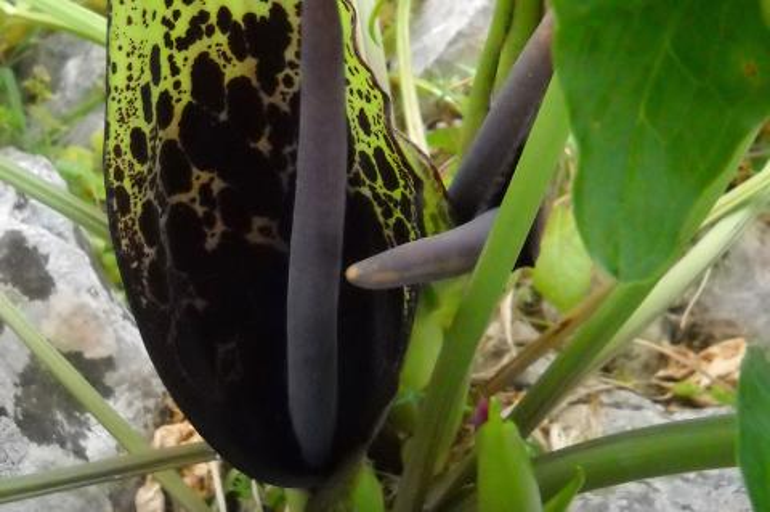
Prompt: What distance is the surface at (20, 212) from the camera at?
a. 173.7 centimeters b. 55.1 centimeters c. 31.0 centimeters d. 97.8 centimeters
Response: b. 55.1 centimeters

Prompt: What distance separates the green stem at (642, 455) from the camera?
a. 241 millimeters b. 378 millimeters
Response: b. 378 millimeters

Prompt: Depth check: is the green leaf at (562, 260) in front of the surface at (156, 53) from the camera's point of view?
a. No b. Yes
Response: a. No

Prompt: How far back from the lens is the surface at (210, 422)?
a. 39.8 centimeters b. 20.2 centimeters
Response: a. 39.8 centimeters

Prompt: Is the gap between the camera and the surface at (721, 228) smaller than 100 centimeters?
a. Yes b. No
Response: a. Yes

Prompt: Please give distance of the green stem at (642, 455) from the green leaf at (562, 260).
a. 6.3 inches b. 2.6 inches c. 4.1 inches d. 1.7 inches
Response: a. 6.3 inches

